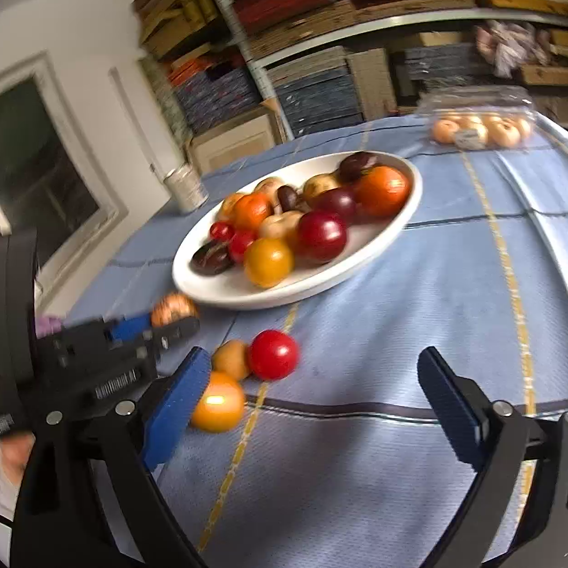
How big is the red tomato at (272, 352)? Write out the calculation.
Real size ≈ 3.2 cm
Edges: (272, 329), (272, 381)
Size in the image = 381 - 329 = 52 px
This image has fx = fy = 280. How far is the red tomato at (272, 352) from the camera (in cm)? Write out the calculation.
Distance from the camera = focal length × real size / size in the image = 280 × 3.2 / 52 = 17.2 cm
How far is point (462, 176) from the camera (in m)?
0.27
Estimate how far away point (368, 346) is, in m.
0.16
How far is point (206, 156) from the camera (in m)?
1.43
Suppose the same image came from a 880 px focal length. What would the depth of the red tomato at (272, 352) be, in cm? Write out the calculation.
Distance from the camera = focal length × real size / size in the image = 880 × 3.2 / 52 = 54.2 cm
